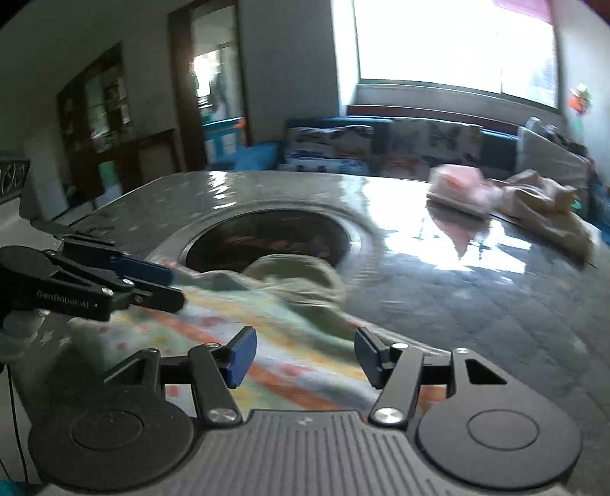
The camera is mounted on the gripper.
estimated depth of the surface at x=118, y=157: 8.2 ft
the surface at x=112, y=62 camera range: 7.4 ft
closest to lens, the surface at x=105, y=96 or the surface at x=336, y=312: The surface at x=336, y=312
closer: the surface at x=434, y=327 or the surface at x=512, y=108: The surface at x=434, y=327
est. distance the surface at x=512, y=108 to the surface at x=112, y=62: 14.7 ft
